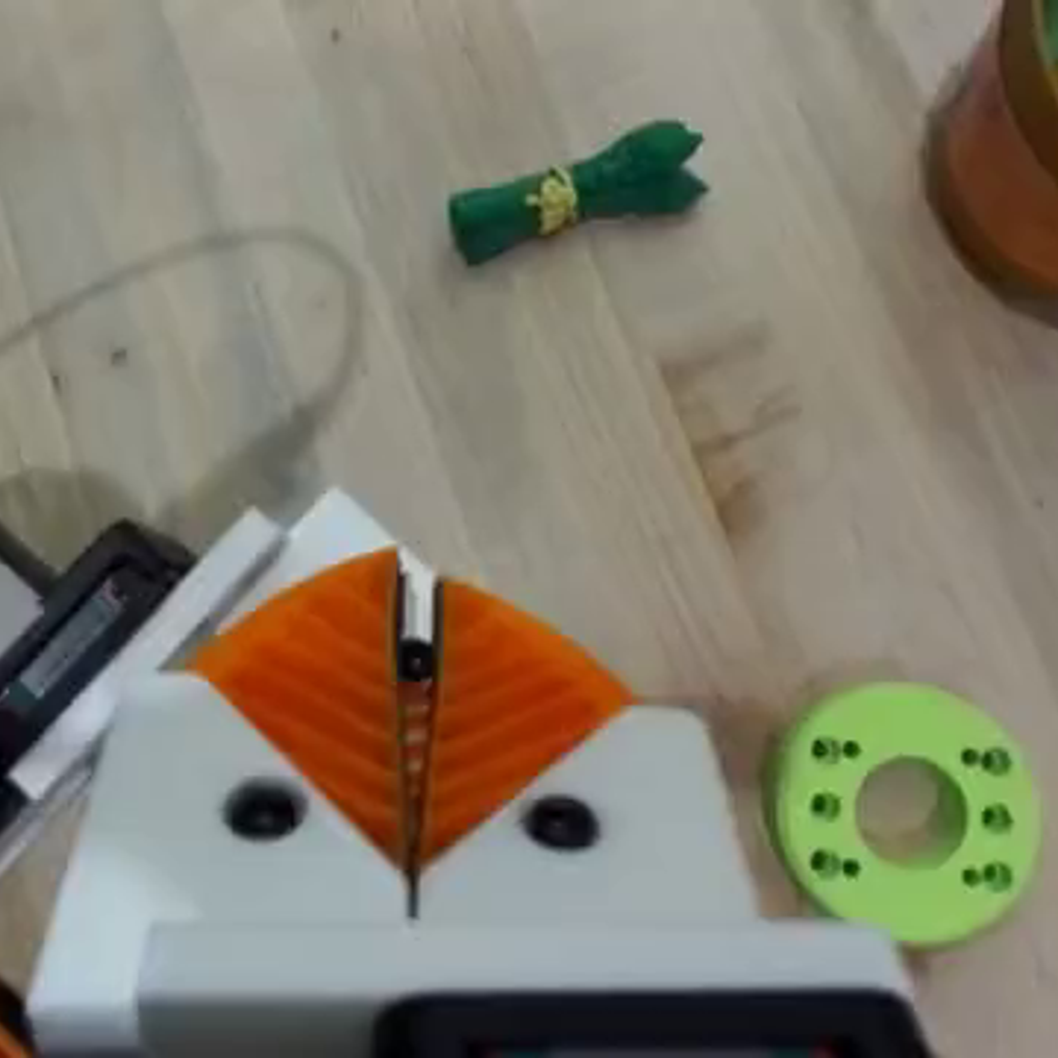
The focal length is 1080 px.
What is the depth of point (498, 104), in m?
0.44
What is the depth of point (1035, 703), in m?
0.39
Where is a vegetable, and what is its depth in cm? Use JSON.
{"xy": [580, 189], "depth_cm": 41.2}
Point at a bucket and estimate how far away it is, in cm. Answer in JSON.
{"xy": [1035, 163], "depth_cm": 34.8}
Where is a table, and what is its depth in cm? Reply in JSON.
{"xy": [903, 530], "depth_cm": 40.6}
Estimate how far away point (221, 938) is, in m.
0.11
